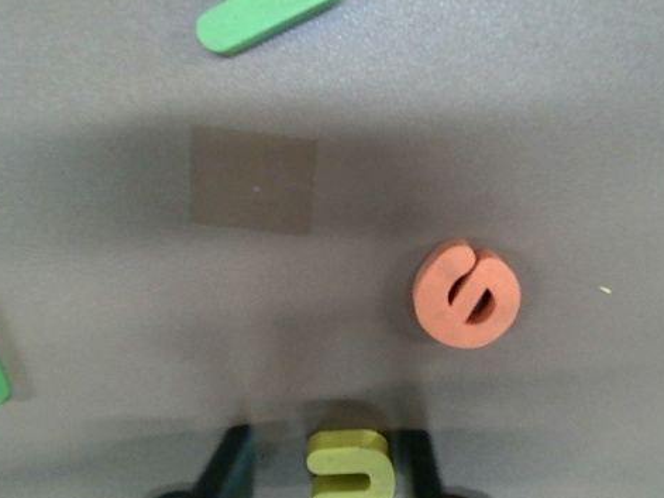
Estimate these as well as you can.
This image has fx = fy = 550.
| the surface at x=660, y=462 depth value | 14.9 cm. |
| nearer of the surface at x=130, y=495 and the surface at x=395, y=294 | The surface at x=395, y=294. |
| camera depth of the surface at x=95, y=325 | 14.9 cm. |
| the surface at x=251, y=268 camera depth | 14.1 cm. |
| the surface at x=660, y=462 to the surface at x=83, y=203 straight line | 17.3 cm. |
